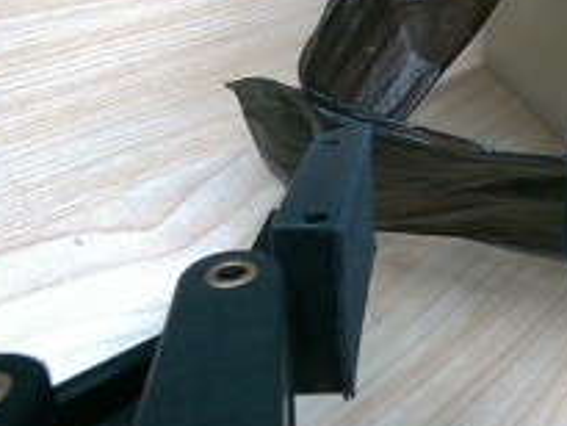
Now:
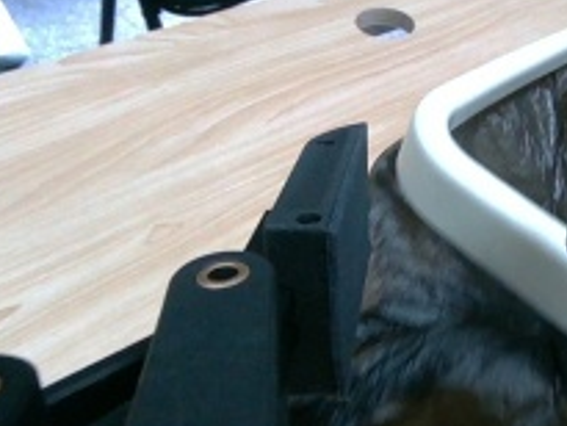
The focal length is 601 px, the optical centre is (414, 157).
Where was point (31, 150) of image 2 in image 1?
out of view
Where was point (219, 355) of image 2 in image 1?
on the gripper
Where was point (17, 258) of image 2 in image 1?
out of view
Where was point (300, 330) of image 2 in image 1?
on the gripper
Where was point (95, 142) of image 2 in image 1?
out of view
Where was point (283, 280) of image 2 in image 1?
on the gripper
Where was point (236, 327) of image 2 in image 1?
on the gripper
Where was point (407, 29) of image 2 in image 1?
out of view
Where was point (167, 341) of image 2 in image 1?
on the gripper
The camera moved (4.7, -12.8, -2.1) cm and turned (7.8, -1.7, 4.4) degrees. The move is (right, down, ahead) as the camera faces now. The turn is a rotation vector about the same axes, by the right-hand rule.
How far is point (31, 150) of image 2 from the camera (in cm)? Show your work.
Match in image 1: out of view, so can't triangulate
Depth by eye: about 35.9 cm
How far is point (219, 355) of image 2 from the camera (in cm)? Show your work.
Match in image 1: it moves with the camera, so can't triangulate
Depth by eye: about 5.8 cm
